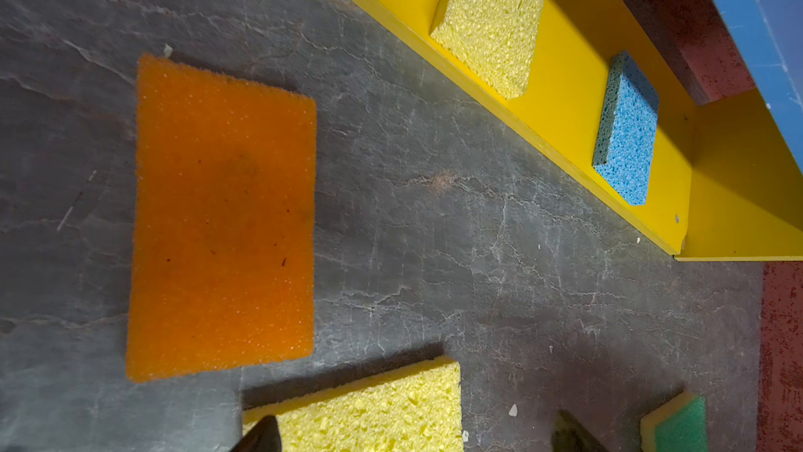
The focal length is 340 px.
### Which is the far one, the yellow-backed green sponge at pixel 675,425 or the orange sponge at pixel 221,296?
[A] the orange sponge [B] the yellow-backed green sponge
[B]

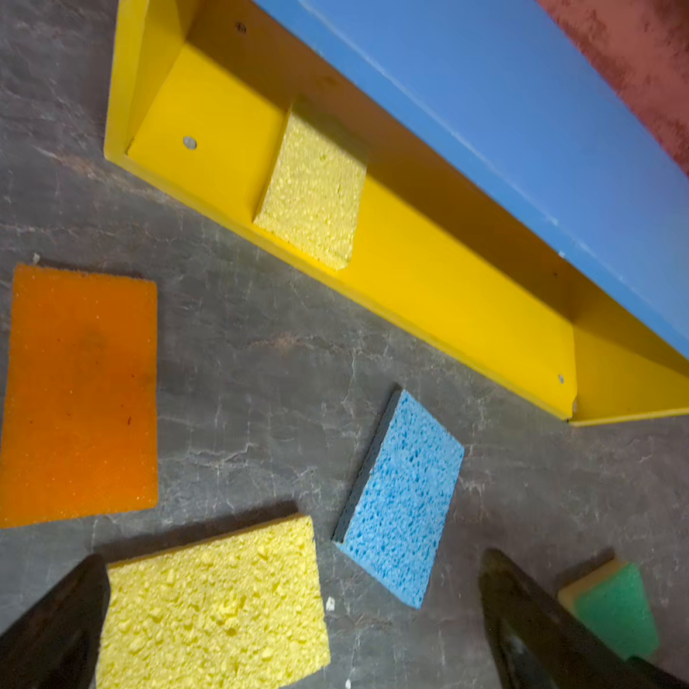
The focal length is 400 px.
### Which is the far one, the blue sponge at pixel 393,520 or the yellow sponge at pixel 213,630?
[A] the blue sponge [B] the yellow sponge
[A]

